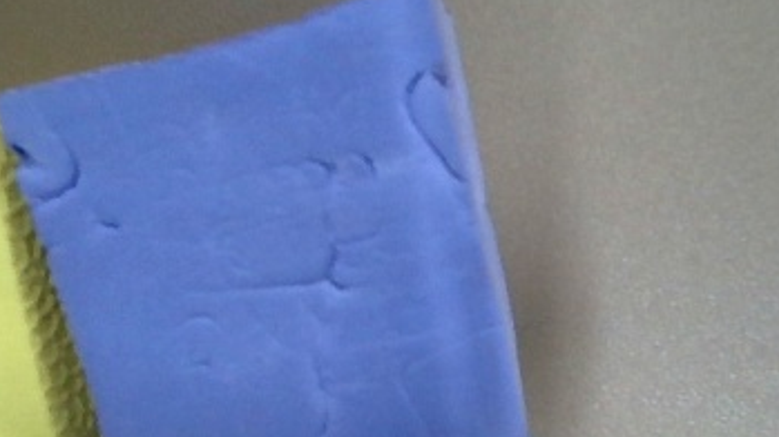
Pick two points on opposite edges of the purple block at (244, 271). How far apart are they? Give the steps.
Actual size ≈ 5.8 cm
Edge pixels: (69, 319), (485, 206)
Apparent size = √((485 - 69)² + (319 - 206)²) = 431 px
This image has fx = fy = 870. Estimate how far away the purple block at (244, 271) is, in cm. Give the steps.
Depth = focal length · actual size / apparent size = 870 · 5.8 / 431 = 11.7 cm
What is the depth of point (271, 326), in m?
0.115
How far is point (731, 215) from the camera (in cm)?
16.7
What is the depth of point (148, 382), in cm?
11.8
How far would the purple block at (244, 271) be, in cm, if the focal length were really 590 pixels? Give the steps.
Depth = focal length · actual size / apparent size = 590 · 5.8 / 431 = 7.9 cm
